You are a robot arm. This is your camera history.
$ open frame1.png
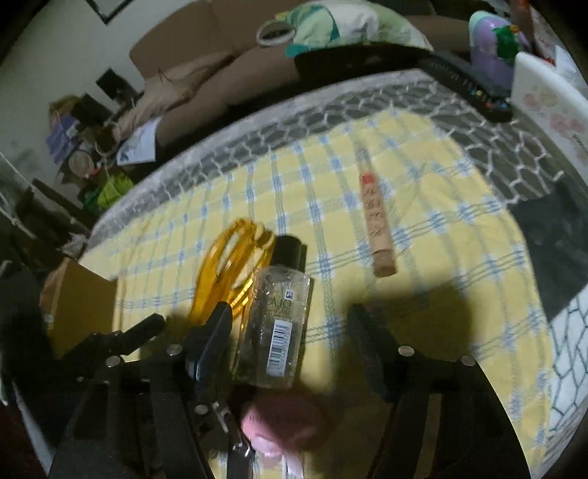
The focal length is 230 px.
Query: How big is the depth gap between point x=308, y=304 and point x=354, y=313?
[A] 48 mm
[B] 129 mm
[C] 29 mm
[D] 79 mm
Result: A
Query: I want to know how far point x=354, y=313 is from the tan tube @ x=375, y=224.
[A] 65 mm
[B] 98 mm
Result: A
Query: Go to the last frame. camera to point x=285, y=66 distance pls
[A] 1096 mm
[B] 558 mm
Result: B
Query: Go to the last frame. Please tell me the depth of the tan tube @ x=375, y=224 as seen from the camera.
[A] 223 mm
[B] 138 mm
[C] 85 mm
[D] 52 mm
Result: B
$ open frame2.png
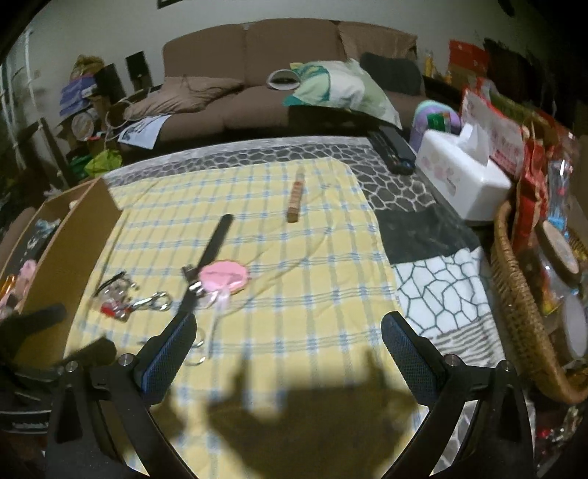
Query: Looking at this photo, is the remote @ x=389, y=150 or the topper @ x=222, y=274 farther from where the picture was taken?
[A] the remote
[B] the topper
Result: A
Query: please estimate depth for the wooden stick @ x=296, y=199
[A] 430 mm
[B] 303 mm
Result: B
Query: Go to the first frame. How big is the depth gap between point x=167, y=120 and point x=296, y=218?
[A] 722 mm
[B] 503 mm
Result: B
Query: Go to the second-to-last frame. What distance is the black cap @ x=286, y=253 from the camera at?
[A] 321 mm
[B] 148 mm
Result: B
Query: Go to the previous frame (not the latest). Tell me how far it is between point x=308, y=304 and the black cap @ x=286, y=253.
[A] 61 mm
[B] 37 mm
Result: B
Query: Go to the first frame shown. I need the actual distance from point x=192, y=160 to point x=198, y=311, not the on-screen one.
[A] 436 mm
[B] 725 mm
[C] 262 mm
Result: C
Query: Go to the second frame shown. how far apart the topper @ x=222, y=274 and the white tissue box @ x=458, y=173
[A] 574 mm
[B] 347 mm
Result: B
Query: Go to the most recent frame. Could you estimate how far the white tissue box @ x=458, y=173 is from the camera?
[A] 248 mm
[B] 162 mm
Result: A
